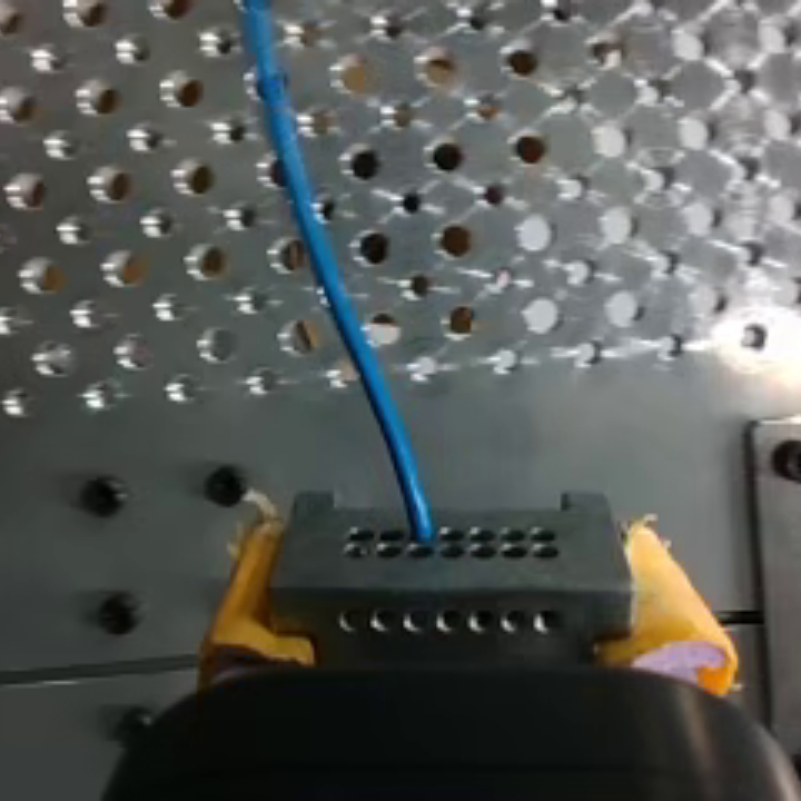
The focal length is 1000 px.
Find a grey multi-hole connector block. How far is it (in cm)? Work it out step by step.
Position in the image: (502, 592)
Edge pixels: (272, 579), (629, 579)
Size in the image = 629 - 272 = 357 px
True size ≈ 4.0 cm
Distance from the camera = focal length * true size / size in the image = 1000 * 4.0 / 357 = 11.2 cm
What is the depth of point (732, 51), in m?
0.235
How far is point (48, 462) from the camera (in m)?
0.249
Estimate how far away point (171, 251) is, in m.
0.242
